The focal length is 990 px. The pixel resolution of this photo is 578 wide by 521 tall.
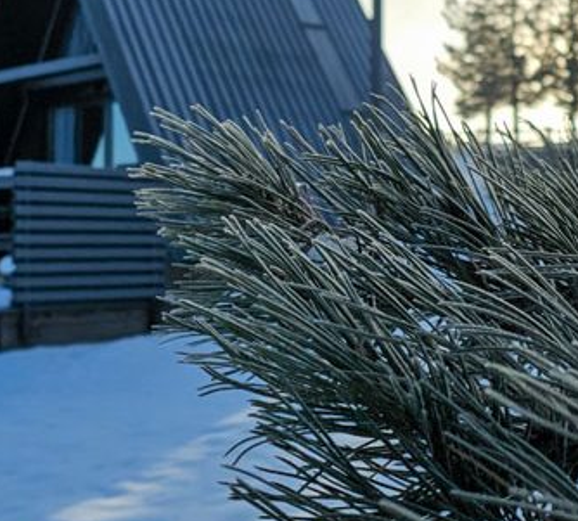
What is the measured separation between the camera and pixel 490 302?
135cm

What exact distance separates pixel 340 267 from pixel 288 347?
153 mm

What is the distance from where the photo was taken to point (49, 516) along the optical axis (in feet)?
19.7

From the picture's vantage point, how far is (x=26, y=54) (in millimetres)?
15594

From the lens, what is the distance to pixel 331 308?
1.31m

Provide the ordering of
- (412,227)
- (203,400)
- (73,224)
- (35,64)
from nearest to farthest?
1. (412,227)
2. (203,400)
3. (73,224)
4. (35,64)

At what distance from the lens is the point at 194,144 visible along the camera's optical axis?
6.44 ft

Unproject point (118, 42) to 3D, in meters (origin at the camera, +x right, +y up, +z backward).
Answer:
(-2.21, 2.83, -12.48)

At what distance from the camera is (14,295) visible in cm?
1167

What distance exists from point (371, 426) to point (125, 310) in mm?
11711

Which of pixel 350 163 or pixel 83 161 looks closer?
pixel 350 163

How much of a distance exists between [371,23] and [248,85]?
363cm

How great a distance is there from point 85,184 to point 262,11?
4.49m

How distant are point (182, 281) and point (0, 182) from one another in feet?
38.3

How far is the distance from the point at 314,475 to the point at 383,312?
22 cm

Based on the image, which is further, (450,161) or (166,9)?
(166,9)

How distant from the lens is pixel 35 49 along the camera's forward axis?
51.5ft

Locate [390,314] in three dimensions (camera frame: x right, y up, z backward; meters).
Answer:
(0.13, -0.07, -1.34)

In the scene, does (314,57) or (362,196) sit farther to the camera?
(314,57)

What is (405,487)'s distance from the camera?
1.33 meters

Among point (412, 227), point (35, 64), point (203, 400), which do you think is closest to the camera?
point (412, 227)

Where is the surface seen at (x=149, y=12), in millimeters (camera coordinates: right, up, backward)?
(-1910, 3394, -13167)

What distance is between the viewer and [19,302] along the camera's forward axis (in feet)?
38.3
